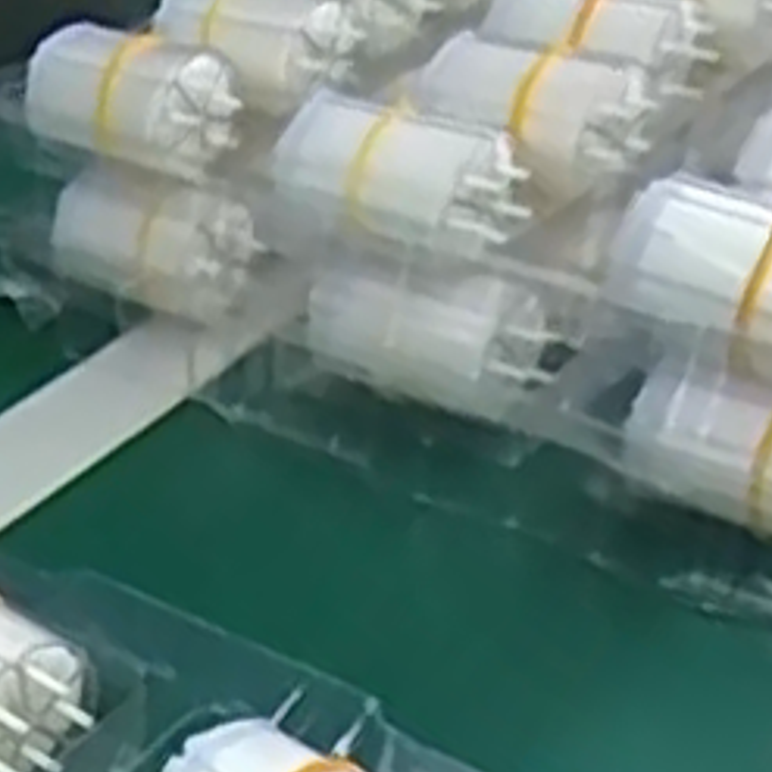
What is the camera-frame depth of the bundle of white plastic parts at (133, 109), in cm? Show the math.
Opposite edges: (25, 69), (236, 127)
Actual span across the line of sight ≈ 6.3 cm
Span in the image = √((236 − 25)² + (127 − 69)²) = 219 px
Focal length ≈ 1760 px
Depth = focal length × actual span / span in the image = 1760 × 6.3 / 219 = 50.6 cm
